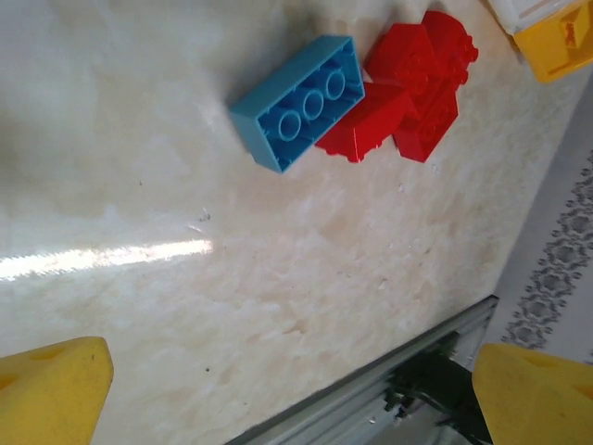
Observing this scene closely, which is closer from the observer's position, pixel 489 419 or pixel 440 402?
pixel 489 419

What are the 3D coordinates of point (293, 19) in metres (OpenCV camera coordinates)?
(0.001, -0.095, 0.167)

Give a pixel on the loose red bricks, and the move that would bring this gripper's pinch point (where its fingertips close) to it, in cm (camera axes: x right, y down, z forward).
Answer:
(404, 95), offset (6.0, -10.4, 10.1)

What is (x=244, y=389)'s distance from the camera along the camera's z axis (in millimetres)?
253

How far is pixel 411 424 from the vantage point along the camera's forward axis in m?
0.64

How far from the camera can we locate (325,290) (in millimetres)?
277

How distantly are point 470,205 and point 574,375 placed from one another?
0.39 meters

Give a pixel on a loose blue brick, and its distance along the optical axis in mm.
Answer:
(301, 101), 161 mm

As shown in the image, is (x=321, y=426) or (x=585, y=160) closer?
(x=321, y=426)

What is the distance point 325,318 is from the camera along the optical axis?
29.3 centimetres

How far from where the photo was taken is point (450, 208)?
0.39 m

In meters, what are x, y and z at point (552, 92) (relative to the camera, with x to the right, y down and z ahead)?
(0.349, -0.177, 0.479)

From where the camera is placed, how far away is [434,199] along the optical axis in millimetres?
348

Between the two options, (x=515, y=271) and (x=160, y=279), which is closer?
(x=160, y=279)

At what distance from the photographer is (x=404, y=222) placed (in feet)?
1.06

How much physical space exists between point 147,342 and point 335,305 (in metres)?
0.16

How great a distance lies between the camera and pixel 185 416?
22.2 cm

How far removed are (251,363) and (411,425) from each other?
1.762 feet

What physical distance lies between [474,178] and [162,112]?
36.2 centimetres

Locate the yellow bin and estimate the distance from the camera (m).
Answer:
[556, 42], 0.296 m
